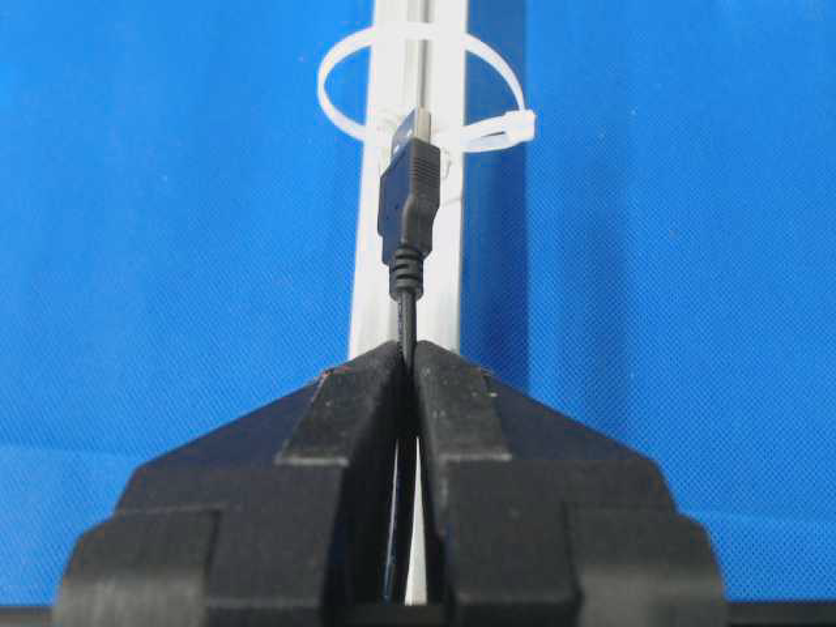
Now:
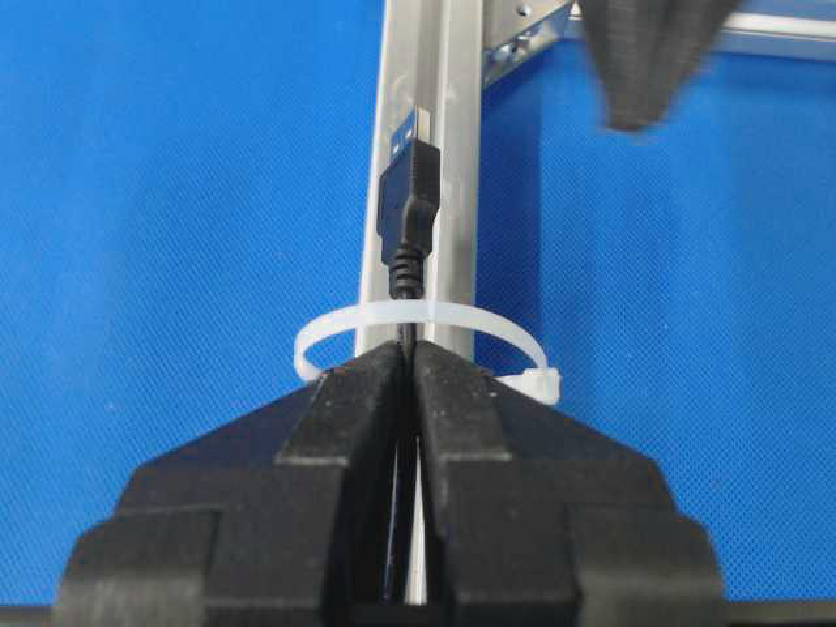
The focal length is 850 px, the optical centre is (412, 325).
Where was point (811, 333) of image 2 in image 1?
[756, 117]
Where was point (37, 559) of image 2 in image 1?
[109, 295]
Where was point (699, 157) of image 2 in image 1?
out of view
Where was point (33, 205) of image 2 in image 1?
[87, 27]
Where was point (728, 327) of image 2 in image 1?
[684, 113]
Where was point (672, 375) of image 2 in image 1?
[634, 152]
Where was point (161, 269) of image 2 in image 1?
[199, 75]
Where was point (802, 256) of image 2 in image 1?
[750, 56]
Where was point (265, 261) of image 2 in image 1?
[287, 67]
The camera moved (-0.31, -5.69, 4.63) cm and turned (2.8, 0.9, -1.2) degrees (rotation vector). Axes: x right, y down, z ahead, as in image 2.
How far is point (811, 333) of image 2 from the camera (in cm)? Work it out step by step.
Same point in image 1: (756, 117)
Lens distortion: small
Without the rotation = (756, 117) rotated by (-2.8, -0.9, 1.2) degrees = (741, 169)
Disparity in y = 169 − 333 = -164 px
Pixels from centre = 169 − 325 = -156 px
Depth = (focal length × move down − pixels from centre × move ahead) / disparity = (850 × (-5.69) − (-156) × 4.63) / (-164) = (-4836.5 − (-722.28)) / (-164) = -4114.22 / (-164) = 25.1 cm
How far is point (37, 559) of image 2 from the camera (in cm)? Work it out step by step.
Same point in image 1: (109, 295)
Lens distortion: small
Without the rotation = (109, 295) rotated by (-2.8, -0.9, 1.2) degrees = (94, 330)
Disparity in y = 330 − 559 = -229 px
Pixels from centre = 330 − 325 = 5 px
Depth = (focal length × move down − pixels from centre × move ahead) / disparity = (850 × (-5.69) − 5 × 4.63) / (-229) = (-4836.5 − 23.15) / (-229) = -4859.65 / (-229) = 21.2 cm
